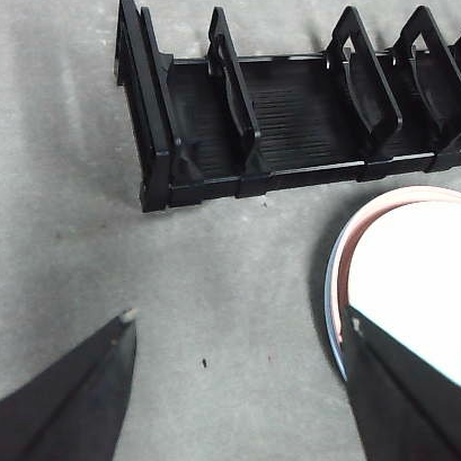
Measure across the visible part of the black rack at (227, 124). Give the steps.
Physical size ≈ 13.1 cm
Edge pixels: (353, 8), (353, 179)
Size in the image = 179 − 8 = 171 px
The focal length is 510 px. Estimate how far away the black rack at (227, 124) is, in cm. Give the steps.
Distance = focal length × physical size ÷ size in the image = 510 × 13.1 ÷ 171 = 39.1 cm
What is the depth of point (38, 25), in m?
0.396
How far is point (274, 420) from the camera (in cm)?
32.1
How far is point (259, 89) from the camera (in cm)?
41.8
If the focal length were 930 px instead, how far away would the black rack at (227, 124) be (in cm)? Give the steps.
Distance = focal length × physical size ÷ size in the image = 930 × 13.1 ÷ 171 = 71.2 cm
